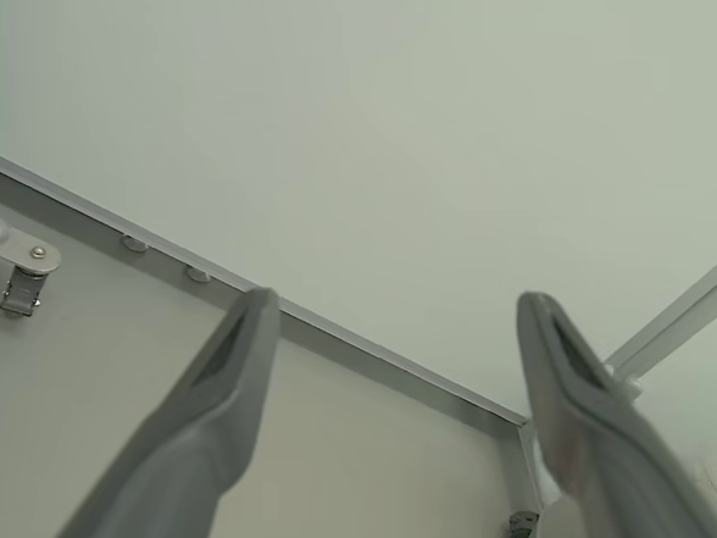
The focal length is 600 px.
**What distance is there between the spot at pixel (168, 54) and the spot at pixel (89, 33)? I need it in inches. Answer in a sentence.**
The direct distance between the spot at pixel (168, 54) and the spot at pixel (89, 33) works out to 3.2 inches.

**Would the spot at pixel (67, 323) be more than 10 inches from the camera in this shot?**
yes

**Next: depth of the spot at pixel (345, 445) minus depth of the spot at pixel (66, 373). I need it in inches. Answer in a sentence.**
Compared with the spot at pixel (66, 373), the spot at pixel (345, 445) is farther from the lens by 5.9 inches.

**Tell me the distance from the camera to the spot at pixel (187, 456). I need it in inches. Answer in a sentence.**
The distance from the camera to the spot at pixel (187, 456) is 2.8 inches.

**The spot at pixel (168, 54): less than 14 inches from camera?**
no

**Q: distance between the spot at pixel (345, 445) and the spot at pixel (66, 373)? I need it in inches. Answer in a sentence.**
Measured point to point, the spot at pixel (345, 445) and the spot at pixel (66, 373) are 13.9 inches apart.

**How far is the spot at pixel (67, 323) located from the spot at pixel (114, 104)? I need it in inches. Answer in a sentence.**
The segment joining the spot at pixel (67, 323) and the spot at pixel (114, 104) has a length of 9.9 inches.

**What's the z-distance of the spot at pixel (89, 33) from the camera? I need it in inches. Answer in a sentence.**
In this image, the depth of the spot at pixel (89, 33) is roughly 24.1 inches.

